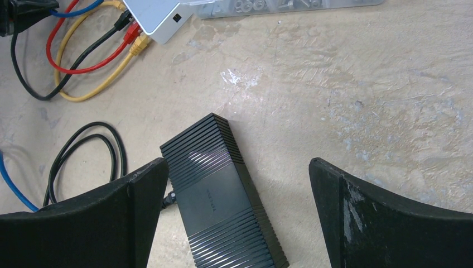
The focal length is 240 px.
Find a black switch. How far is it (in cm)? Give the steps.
Pixel: (223, 195)
Opposite edges: (182, 219), (255, 187)
Size in the image = sqrt((255 - 182)^2 + (219 - 187)^2) = 80 px
Actual size: about 6.9 cm
Depth = focal length * actual size / size in the image = 240 * 6.9 / 80 = 20.7 cm
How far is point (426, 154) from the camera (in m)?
0.167
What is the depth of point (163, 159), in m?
0.143
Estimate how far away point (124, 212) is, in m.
0.090
